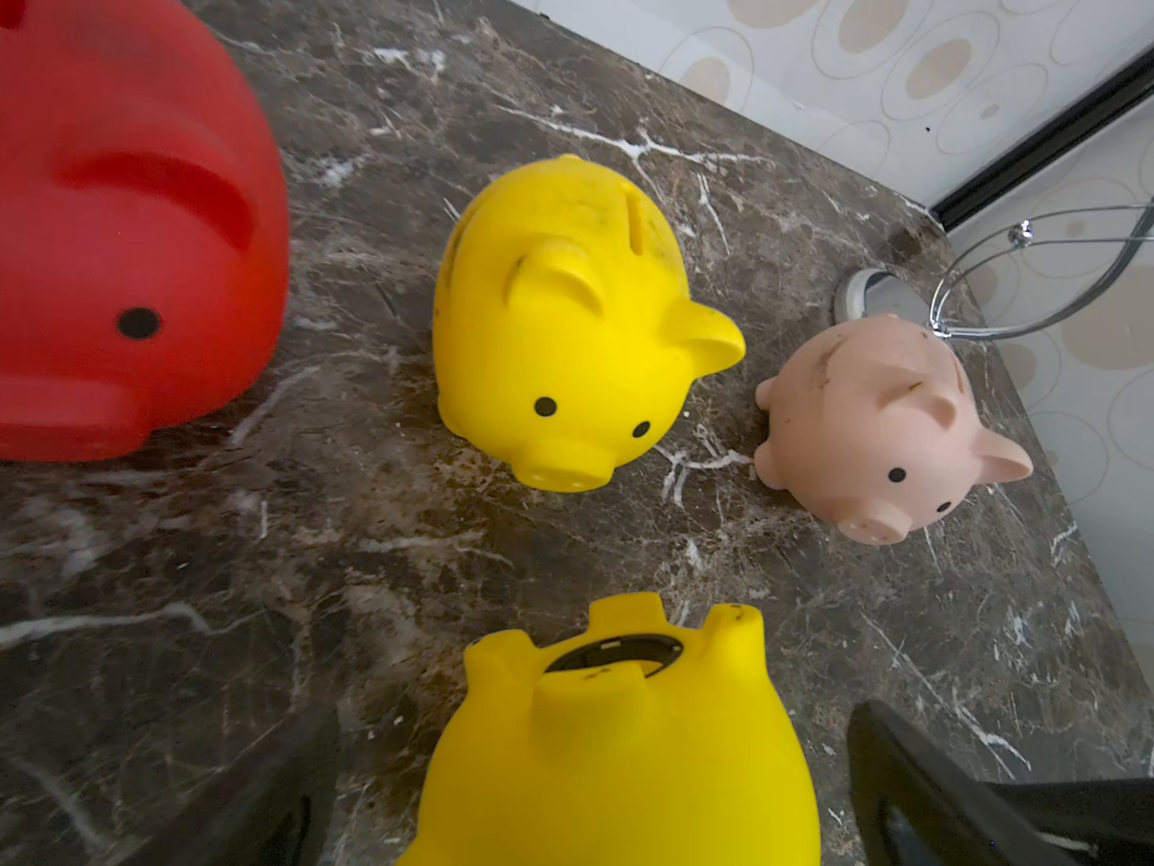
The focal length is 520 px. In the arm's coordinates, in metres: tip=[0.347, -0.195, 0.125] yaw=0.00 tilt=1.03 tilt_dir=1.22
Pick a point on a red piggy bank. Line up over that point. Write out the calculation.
Red piggy bank: pixel (73, 190)
Where the gripper would land: (516, 727)
Gap right in the image ≈ -0.105 m
Gap up in the image ≈ 0.086 m
Image right, in the arm's axes = (cos(yaw), sin(yaw)) = (cos(0.00), sin(0.00)) = (1.000, 0.000)
Image up, in the arm's axes = (-sin(yaw), cos(yaw)) = (0.000, 1.000)
Move = gap right * image right + gap up * image up = -0.105 * (1.000, 0.000) + 0.086 * (0.000, 1.000) = (-0.105, 0.086) m
New position = tip + move = (0.347, -0.195) + (-0.105, 0.086) = (0.242, -0.109) m
Distance to move = sqrt((-0.105)^2 + 0.086^2) = 0.136 m
Lined up already (within 0.02 m)? 0.136 >= 0.02, so no
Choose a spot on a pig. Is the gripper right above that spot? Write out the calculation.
Pig: pixel (578, 342)
Where the gripper would land: (516, 727)
Gap right in the image ≈ 0.008 m
Gap up in the image ≈ 0.098 m
Image right, in the arm's axes = (cos(yaw), sin(yaw)) = (cos(0.00), sin(0.00)) = (1.000, 0.000)
Image up, in the arm's axes = (-sin(yaw), cos(yaw)) = (0.000, 1.000)
Move = gap right * image right + gap up * image up = 0.008 * (1.000, 0.000) + 0.098 * (0.000, 1.000) = (0.008, 0.098) m
New position = tip + move = (0.347, -0.195) + (0.008, 0.098) = (0.355, -0.097) m
Distance to move = sqrt(0.008^2 + 0.098^2) = 0.098 m
Lined up (within 0.02 m)? 0.098 >= 0.02, so no
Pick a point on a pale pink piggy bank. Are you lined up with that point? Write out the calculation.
Pale pink piggy bank: pixel (877, 448)
Where the gripper would land: (516, 727)
Gap right in the image ≈ 0.180 m
Gap up in the image ≈ 0.110 m
Image right, in the arm's axes = (cos(yaw), sin(yaw)) = (cos(0.00), sin(0.00)) = (1.000, 0.000)
Image up, in the arm's axes = (-sin(yaw), cos(yaw)) = (0.000, 1.000)
Move = gap right * image right + gap up * image up = 0.180 * (1.000, 0.000) + 0.110 * (0.000, 1.000) = (0.180, 0.110) m
New position = tip + move = (0.347, -0.195) + (0.180, 0.110) = (0.527, -0.085) m
Distance to move = sqrt(0.180^2 + 0.110^2) = 0.211 m
Lined up (within 0.02 m)? 0.211 >= 0.02, so no
